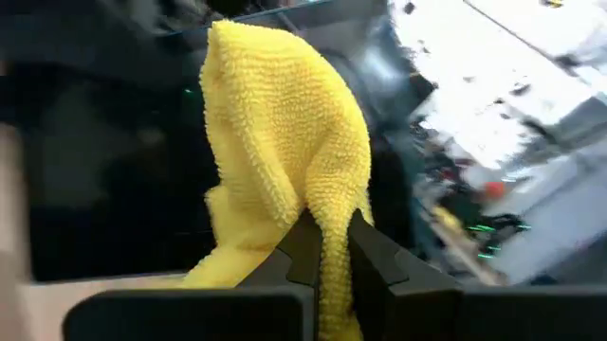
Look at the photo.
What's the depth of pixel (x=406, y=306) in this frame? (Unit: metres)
0.051
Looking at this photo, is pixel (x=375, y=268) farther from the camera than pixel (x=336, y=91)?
no
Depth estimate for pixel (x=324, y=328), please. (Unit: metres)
0.078
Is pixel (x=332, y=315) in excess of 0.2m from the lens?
no
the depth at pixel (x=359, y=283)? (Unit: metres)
0.075
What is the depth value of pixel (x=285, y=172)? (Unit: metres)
0.094
